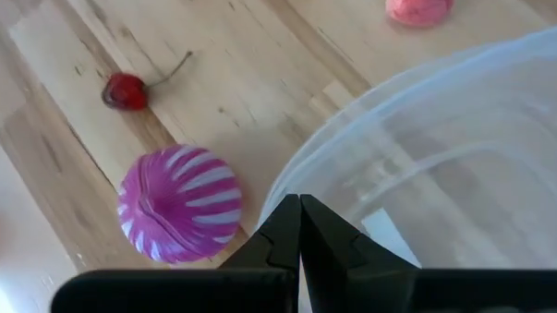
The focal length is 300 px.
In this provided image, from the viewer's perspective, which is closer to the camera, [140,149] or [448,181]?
[448,181]

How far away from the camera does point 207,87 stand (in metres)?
0.167

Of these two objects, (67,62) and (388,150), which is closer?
(388,150)

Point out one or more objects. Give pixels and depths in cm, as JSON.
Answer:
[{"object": "magenta striped ball", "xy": [179, 204], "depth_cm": 12.0}, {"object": "small cherry", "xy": [125, 91], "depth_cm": 15.8}]

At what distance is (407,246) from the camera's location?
0.472ft

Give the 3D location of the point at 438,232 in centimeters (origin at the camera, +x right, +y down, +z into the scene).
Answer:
(7.7, 3.6, 14.3)

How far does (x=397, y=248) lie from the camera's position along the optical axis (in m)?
0.144

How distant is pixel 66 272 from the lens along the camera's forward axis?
0.165m

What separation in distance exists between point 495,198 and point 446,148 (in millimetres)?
32

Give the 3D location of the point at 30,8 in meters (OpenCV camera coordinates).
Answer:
(-0.160, -0.095, 0.190)

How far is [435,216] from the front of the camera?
0.144 m

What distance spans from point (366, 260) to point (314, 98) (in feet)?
0.364

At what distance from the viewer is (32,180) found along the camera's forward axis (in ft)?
0.574

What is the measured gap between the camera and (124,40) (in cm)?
17.8

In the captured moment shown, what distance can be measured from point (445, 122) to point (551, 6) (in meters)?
0.077

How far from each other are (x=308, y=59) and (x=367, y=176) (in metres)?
0.070

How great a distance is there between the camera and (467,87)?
0.148 m
